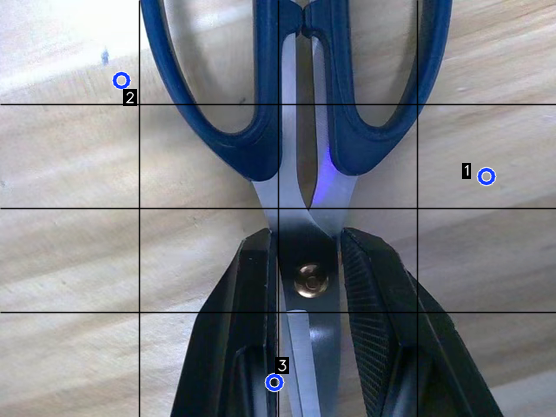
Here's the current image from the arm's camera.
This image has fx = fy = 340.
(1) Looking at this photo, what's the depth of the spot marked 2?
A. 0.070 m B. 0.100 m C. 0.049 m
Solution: B
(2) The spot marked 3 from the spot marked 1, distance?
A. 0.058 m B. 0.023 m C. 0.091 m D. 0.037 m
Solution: C
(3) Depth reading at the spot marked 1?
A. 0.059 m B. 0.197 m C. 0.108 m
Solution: C
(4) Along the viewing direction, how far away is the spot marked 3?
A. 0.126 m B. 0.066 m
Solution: B
